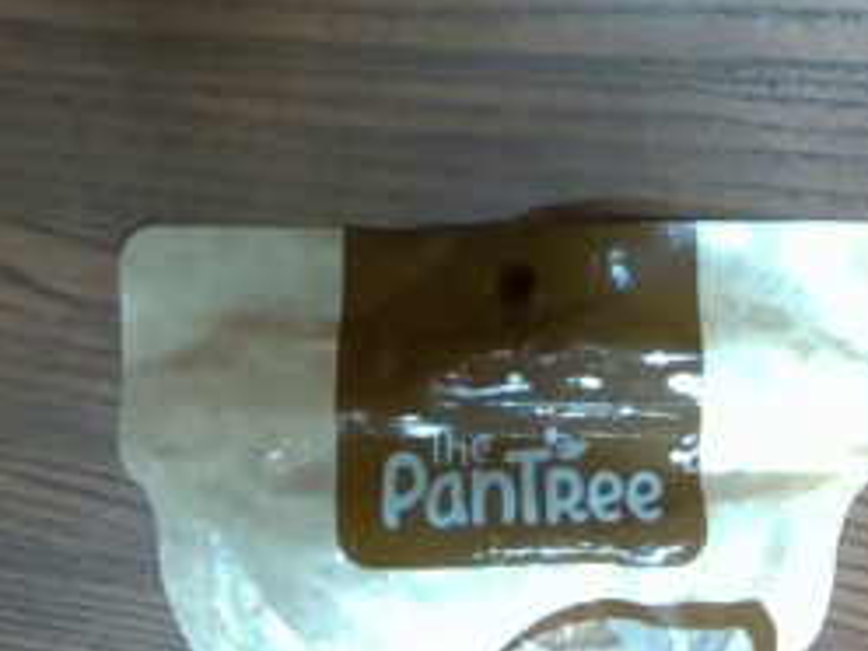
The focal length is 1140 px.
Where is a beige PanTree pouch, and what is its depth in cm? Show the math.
Pixel: (509, 439)
Opposite edges: (159, 535), (838, 535)
Size in pixels = 838 − 159 = 679 px
True size ≈ 13.7 cm
Distance from the camera = focal length × true size ÷ size in pixels = 1140 × 13.7 ÷ 679 = 23.0 cm
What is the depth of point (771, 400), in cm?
21.9
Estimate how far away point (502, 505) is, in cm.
21.4
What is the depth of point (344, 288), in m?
0.221
